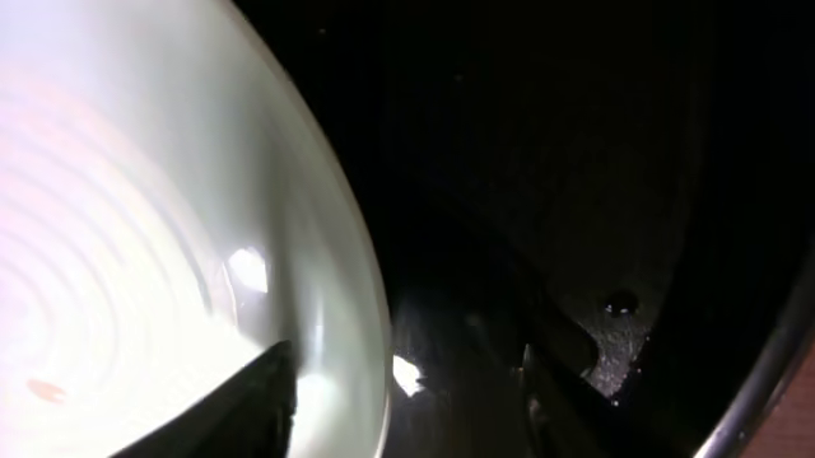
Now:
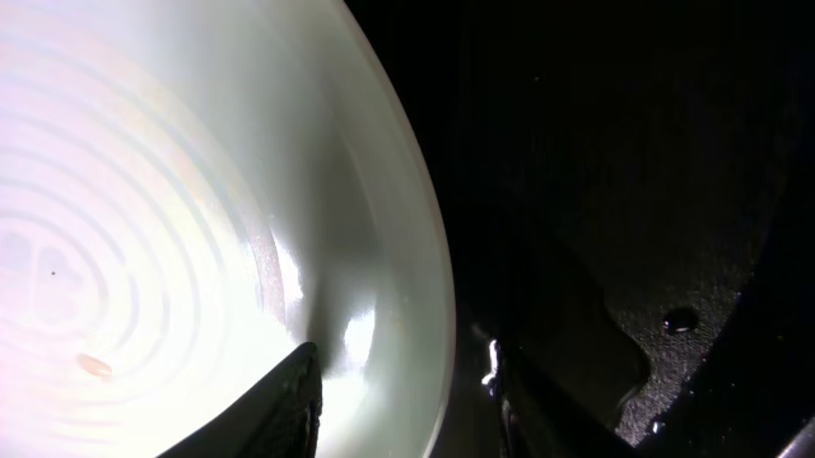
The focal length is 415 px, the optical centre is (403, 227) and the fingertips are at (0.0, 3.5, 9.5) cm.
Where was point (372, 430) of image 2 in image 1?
[332, 429]
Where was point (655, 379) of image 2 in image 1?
[604, 361]
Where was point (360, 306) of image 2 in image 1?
[317, 307]
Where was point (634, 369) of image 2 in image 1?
[585, 352]
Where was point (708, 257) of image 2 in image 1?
[638, 242]
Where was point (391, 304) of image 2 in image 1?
[339, 309]
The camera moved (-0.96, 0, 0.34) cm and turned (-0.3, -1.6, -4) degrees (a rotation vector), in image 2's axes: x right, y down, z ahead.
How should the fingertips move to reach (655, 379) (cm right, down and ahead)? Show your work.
In image 1: (604, 361)
Lens distortion: small
Without the rotation = (604, 361) rotated by (0.3, 1.6, 4) degrees = (608, 375)
Parallax in x = 608 − 655 = -47 px
Pixels from centre = 608 − 403 = 205 px
Depth = (focal length × move right − pixels from centre × move ahead) ÷ parallax = (415 × (-0.96) − 205 × 0.34) ÷ (-47) = (-398.4 − 69.7) ÷ (-47) = -468.1 ÷ (-47) = 10.0 cm
Right of the camera = (x − centre x) × depth ÷ focal length = (655 − 403) × 10.0 ÷ 415 = 6.1 cm
Down from the camera = (y − centre y) × depth ÷ focal length = (379 − 227) × 10.0 ÷ 415 = 3.7 cm
From the fingertips = (right, down, depth) − fingertips = (6.1, 3.7, 10.0) − (0.0, 3.5, 9.5) = (6.1, 0.2, 0.5) cm
Between the fingers? no
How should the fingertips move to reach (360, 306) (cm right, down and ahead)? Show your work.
In image 1: (317, 307)
Lens distortion: small
Without the rotation = (317, 307) rotated by (0.3, 1.6, 4) degrees = (324, 299)
Parallax in x = 324 − 360 = -36 px
Pixels from centre = 324 − 403 = -79 px
Depth = (focal length × move right − pixels from centre × move ahead) ÷ parallax = (415 × (-0.96) − (-79) × 0.34) ÷ (-36) = (-398.4 − (-26.86)) ÷ (-36) = -371.54 ÷ (-36) = 10.3 cm
Right of the camera = (x − centre x) × depth ÷ focal length = (360 − 403) × 10.3 ÷ 415 = -1.1 cm
Down from the camera = (y − centre y) × depth ÷ focal length = (306 − 227) × 10.3 ÷ 415 = 2.0 cm
From the fingertips = (right, down, depth) − fingertips = (-1.1, 2.0, 10.3) − (0.0, 3.5, 9.5) = (-1.1, -1.5, 0.8) cm
Between the fingers? maybe
